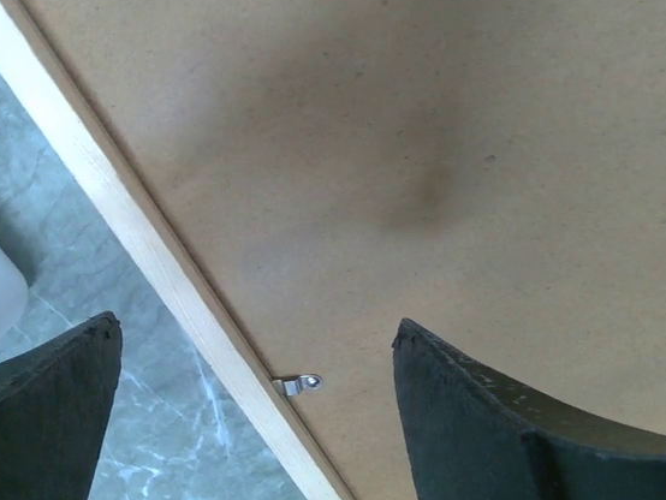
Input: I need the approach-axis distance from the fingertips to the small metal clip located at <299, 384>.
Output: 1.8cm
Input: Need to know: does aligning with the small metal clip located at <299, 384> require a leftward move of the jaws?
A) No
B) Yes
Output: A)
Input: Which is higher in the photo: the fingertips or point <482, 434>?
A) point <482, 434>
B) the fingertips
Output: B)
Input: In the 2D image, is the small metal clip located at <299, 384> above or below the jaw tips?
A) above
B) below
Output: B)
